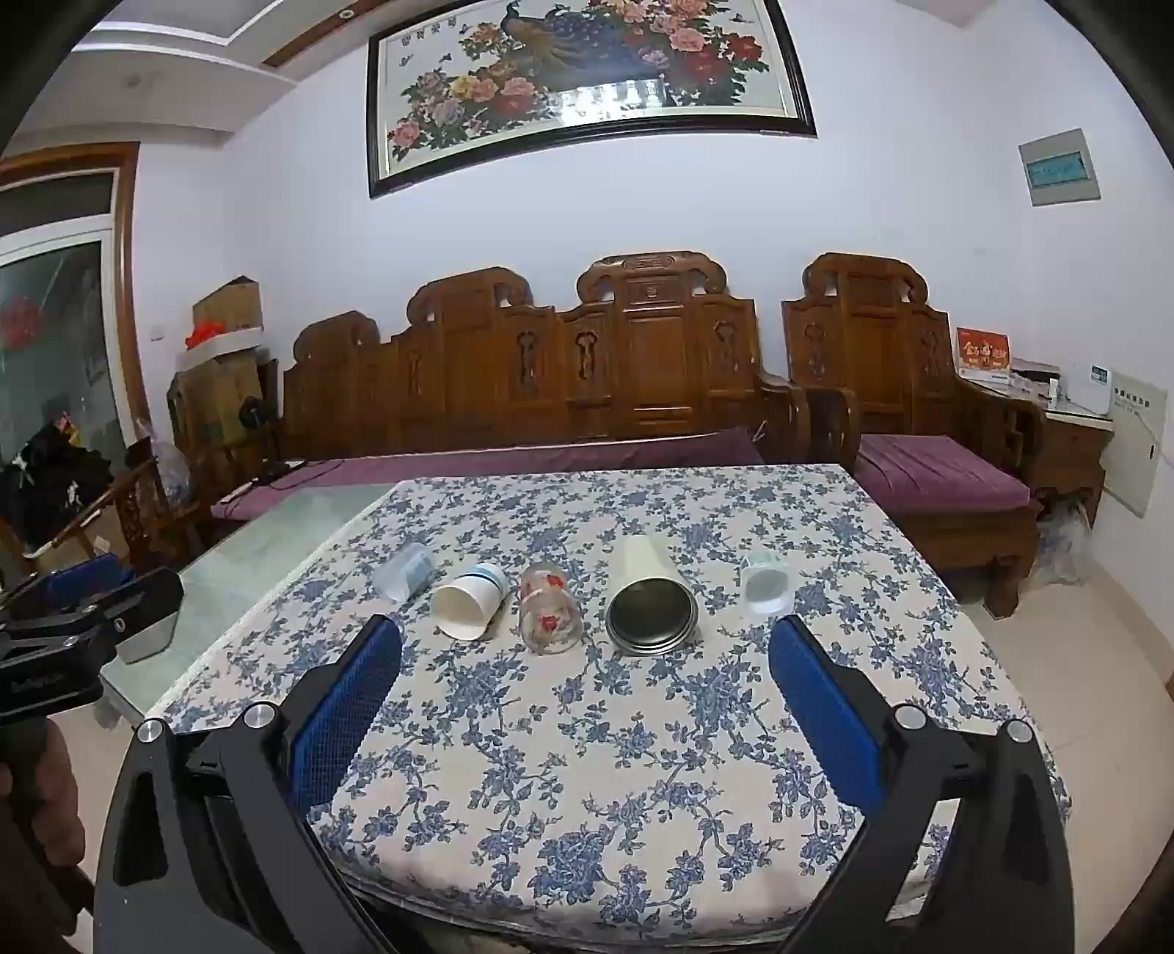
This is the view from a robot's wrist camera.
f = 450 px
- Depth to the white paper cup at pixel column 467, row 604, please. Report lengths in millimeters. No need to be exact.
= 470
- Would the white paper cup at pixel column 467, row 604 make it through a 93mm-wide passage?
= yes
